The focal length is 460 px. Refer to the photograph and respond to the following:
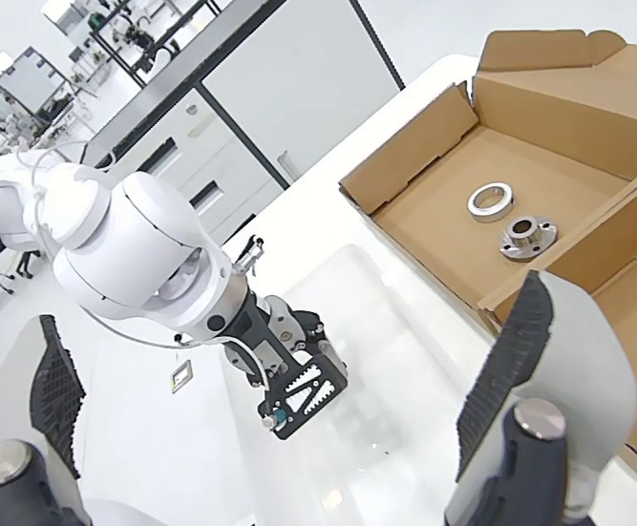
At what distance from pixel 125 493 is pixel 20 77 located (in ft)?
15.761

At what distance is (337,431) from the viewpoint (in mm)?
466

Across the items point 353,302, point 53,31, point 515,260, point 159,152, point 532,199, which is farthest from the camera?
point 53,31

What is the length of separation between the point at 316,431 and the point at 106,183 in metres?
0.321

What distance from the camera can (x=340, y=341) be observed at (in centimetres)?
54.7

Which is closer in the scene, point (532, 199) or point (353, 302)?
point (532, 199)

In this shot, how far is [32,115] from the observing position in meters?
4.795

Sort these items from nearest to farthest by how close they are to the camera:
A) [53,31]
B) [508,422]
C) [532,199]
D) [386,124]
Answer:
1. [508,422]
2. [532,199]
3. [386,124]
4. [53,31]

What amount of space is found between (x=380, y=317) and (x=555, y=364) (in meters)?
0.458

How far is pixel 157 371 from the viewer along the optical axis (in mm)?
2008

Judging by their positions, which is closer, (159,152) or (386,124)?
(386,124)

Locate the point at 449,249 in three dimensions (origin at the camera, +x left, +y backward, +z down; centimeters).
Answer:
(-14.4, -53.9, -1.3)

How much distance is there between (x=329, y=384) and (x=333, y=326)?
0.225m

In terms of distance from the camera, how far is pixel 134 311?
1.148ft

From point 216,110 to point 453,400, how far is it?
805 millimetres

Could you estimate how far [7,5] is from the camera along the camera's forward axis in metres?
4.753

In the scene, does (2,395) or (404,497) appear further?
(404,497)

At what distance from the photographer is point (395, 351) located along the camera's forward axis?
49.0 cm

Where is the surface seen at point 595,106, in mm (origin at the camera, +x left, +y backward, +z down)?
(-270, -464, -154)

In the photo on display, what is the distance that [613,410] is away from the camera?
0.076 meters

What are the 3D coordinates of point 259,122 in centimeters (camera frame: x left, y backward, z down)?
(14.6, -103.1, -30.7)

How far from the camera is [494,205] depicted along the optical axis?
0.529m

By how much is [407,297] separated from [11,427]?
473 mm
